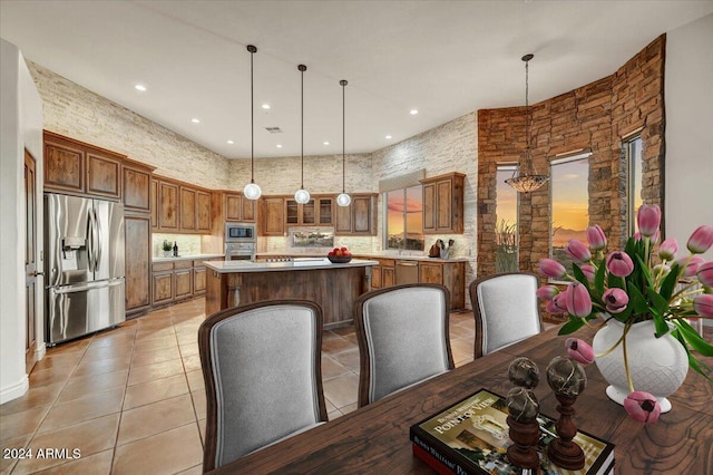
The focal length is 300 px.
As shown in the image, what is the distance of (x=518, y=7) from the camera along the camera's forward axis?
2809 mm

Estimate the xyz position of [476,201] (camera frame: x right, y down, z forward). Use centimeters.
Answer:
(204, -62, 515)

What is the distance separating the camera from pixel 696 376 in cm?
112

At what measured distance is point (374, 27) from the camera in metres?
3.08

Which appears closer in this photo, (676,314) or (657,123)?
(676,314)

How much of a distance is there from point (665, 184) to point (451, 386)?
369cm

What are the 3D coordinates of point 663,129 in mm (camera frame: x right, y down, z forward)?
(3192, -1118, 3150)

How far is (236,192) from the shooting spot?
718cm

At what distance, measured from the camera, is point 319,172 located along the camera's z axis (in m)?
7.84

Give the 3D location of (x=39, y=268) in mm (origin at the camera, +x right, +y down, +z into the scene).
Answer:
(-3345, 323, 3197)

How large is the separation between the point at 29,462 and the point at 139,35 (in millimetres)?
3800

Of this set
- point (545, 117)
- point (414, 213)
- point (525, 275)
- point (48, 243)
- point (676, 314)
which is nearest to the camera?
point (676, 314)

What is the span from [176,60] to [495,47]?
3756 mm

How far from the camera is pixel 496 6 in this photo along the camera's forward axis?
2801 millimetres

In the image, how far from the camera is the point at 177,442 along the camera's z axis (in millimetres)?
1926

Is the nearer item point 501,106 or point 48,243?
point 48,243

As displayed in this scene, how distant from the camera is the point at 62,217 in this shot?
354 centimetres

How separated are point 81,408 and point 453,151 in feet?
19.1

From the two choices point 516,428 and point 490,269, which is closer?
point 516,428

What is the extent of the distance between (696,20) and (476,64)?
1978 millimetres

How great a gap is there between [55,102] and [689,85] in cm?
737

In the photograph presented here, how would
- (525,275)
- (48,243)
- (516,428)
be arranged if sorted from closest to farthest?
(516,428) < (525,275) < (48,243)

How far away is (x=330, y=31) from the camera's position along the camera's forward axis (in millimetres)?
3178
